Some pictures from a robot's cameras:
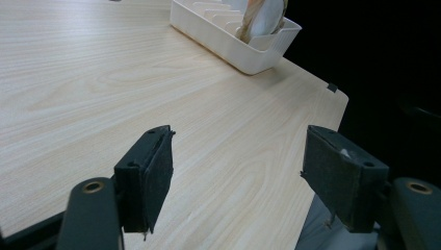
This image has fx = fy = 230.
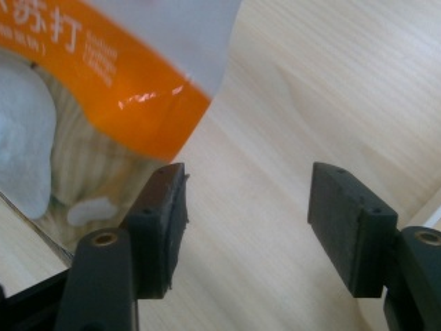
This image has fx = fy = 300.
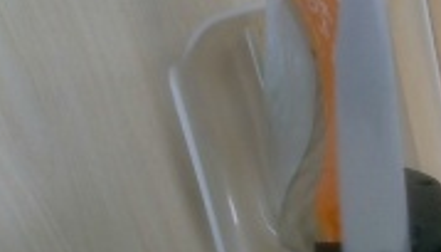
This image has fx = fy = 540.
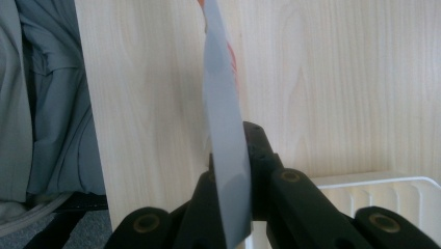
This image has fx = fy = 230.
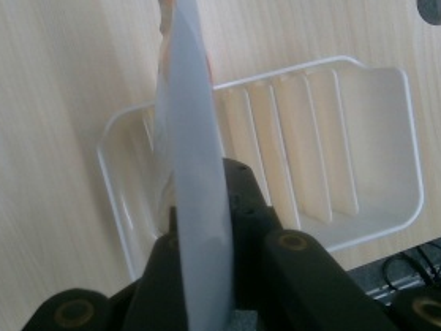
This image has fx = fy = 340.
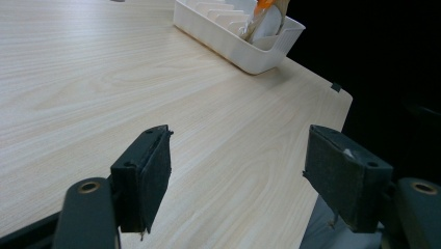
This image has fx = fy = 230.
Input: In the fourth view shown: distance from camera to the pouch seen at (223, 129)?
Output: Around 2.8 in.
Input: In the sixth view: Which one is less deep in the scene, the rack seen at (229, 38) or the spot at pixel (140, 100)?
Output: The nearer one is the spot at pixel (140, 100).
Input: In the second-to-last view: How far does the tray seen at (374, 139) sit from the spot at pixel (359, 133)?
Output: Looks like 0.5 in.
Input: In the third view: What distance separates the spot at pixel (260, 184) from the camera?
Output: The spot at pixel (260, 184) sits about 12.7 in away.
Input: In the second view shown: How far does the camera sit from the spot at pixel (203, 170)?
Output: It's roughly 7.8 in from the lens.
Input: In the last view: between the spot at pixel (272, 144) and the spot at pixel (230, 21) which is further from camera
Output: The spot at pixel (230, 21).
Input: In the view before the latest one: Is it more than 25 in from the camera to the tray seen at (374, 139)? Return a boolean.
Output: False
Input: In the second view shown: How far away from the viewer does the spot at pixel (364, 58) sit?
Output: 9.4 in from the camera.
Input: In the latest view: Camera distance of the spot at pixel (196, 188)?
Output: Roughly 7.6 in from the viewpoint.
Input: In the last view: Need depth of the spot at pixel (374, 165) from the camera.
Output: About 2.7 in.
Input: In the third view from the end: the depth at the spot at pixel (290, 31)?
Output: Approximately 10.9 in.
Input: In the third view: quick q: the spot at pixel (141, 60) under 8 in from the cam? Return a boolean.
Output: False
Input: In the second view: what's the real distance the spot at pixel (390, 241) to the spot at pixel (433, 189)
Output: The distance is about 6.4 in.
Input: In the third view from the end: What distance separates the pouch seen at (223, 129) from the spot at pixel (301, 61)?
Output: Around 9.7 in.
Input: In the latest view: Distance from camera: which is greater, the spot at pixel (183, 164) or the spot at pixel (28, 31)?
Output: Looks like the spot at pixel (28, 31).
